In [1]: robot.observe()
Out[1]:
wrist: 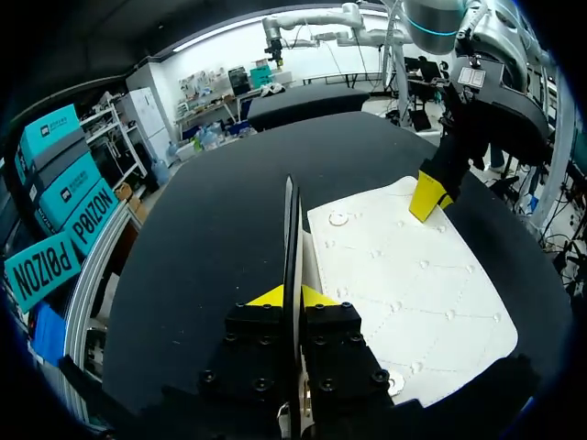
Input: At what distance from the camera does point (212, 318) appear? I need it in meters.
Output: 0.18m
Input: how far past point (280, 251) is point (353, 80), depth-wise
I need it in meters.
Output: 3.50m
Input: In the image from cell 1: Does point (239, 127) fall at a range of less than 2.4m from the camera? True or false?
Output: false
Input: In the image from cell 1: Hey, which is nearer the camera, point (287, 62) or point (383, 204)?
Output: point (383, 204)
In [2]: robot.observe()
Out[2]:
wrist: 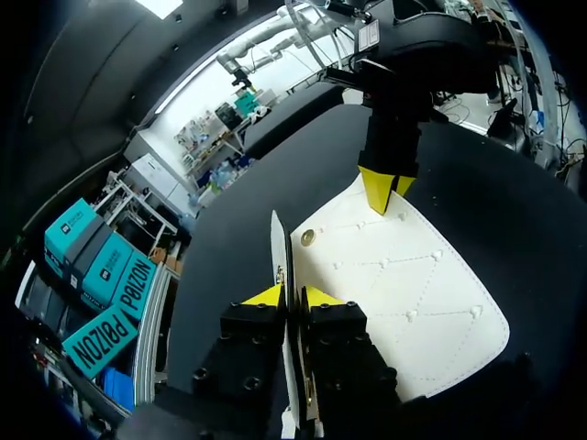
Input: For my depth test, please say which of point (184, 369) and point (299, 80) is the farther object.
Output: point (299, 80)
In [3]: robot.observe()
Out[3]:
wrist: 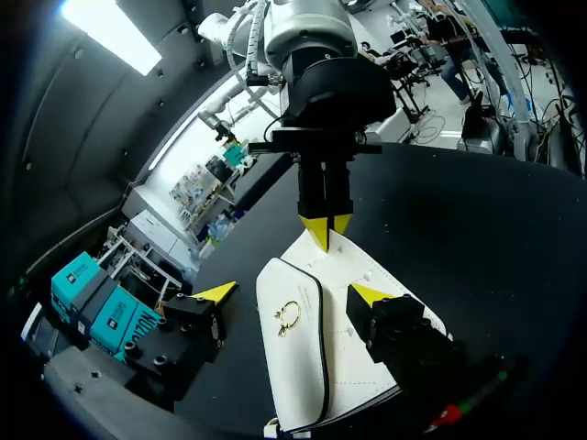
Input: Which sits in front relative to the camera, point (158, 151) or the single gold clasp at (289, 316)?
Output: the single gold clasp at (289, 316)
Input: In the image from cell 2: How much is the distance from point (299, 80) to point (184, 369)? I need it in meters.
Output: 4.97m
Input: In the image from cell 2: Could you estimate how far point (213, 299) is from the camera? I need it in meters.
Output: 0.31m
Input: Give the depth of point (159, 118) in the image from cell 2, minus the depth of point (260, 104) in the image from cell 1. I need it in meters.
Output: 2.25m
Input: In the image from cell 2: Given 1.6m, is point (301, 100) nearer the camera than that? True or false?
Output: true
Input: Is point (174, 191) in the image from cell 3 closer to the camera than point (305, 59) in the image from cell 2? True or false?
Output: false
